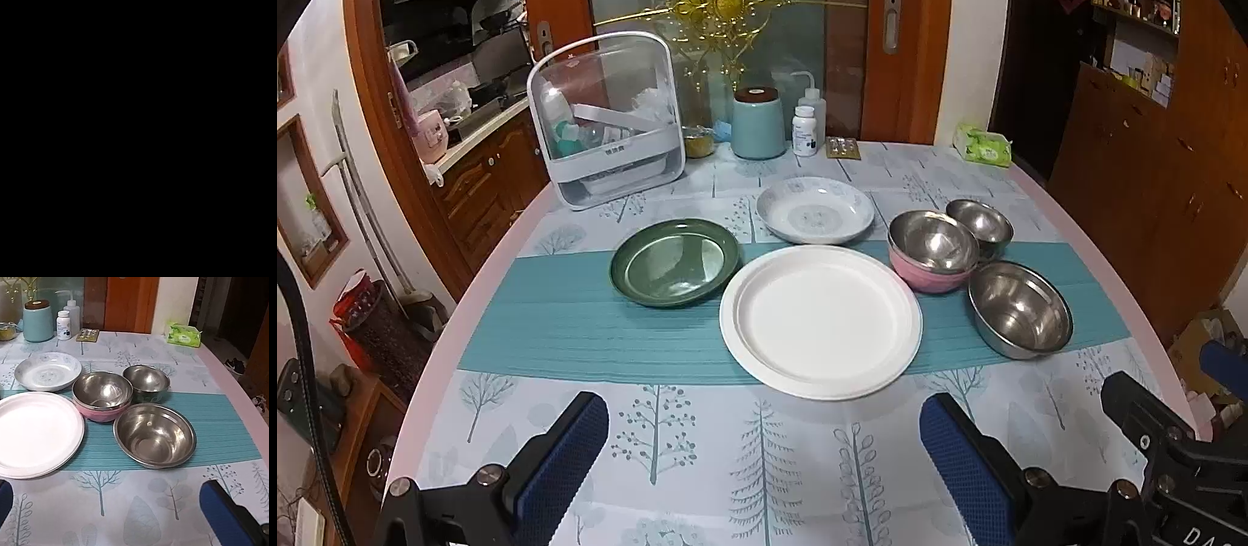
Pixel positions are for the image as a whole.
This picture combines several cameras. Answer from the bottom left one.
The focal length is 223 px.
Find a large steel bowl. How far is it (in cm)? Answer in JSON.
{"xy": [155, 434], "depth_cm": 43.3}
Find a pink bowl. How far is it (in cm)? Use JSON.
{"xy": [102, 397], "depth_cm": 46.8}
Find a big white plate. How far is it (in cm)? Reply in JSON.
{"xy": [29, 433], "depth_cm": 42.6}
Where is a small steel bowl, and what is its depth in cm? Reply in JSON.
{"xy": [145, 380], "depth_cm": 52.2}
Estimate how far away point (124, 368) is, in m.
0.623
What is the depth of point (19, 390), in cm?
52.6
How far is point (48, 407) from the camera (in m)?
0.483
